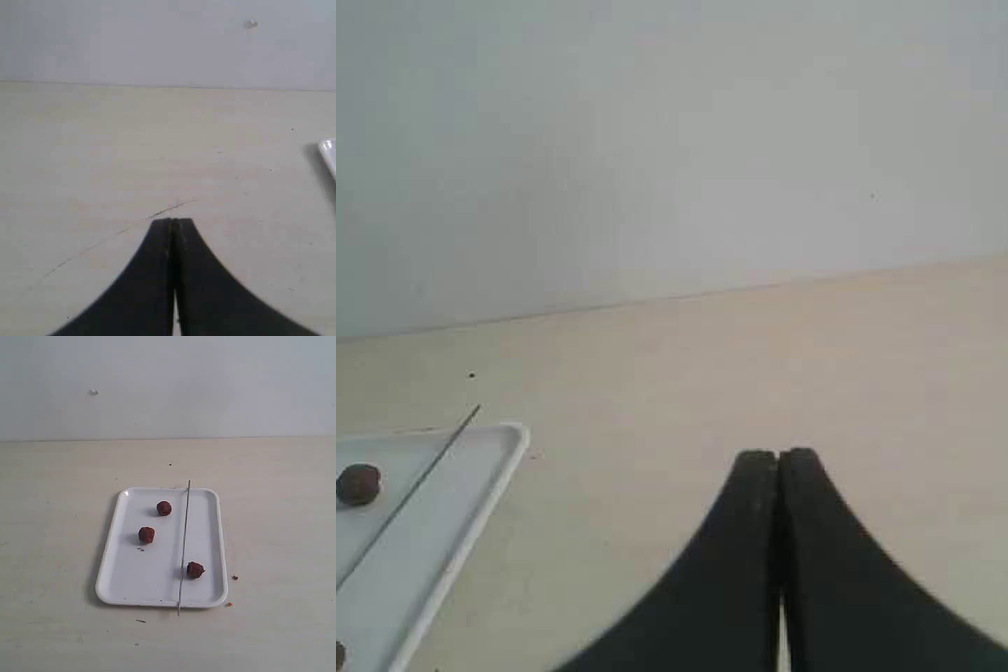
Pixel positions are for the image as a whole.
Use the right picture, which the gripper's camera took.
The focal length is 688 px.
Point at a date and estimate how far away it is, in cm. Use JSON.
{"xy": [356, 483], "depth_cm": 44.9}
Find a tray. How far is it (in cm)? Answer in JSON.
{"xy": [448, 526], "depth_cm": 42.6}
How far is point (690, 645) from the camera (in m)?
0.065
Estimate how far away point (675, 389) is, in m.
0.537
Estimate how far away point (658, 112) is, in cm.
59.7
